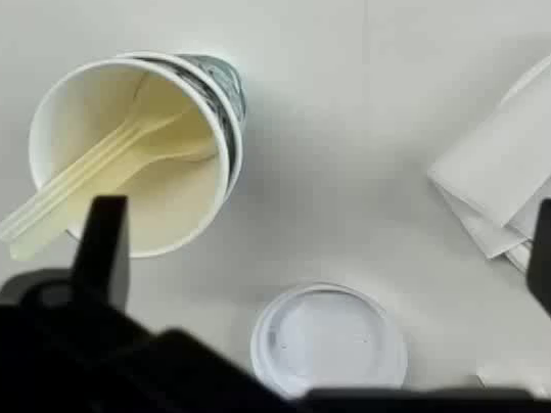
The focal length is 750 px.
From the viewpoint of this photo, point x=483, y=85 is 42.7 cm away.
From the viewpoint of this photo, point x=323, y=29 is 42.7 cm away.
From the viewpoint of this photo, point x=357, y=204 is 45.6 cm away.
From the viewpoint of this photo, point x=513, y=338 is 46.9 cm away.
From the viewpoint of this photo, point x=375, y=181 is 45.0 cm away.
